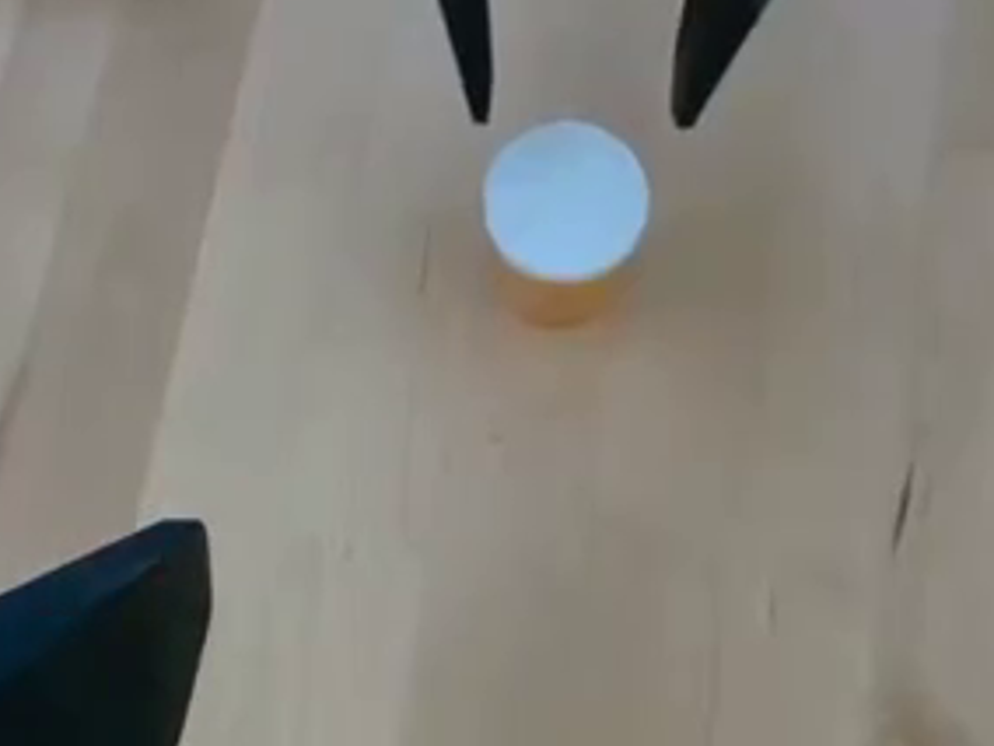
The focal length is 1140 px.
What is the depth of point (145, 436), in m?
0.364
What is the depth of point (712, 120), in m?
0.386
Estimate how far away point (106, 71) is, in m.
0.388
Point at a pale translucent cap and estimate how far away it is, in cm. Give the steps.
Pixel: (565, 183)
Endpoints: (484, 201), (649, 201)
Size in pixels = 649 − 484 = 165 px
True size ≈ 4.5 cm
Depth = focal length × true size ÷ size in pixels = 1140 × 4.5 ÷ 165 = 31.1 cm
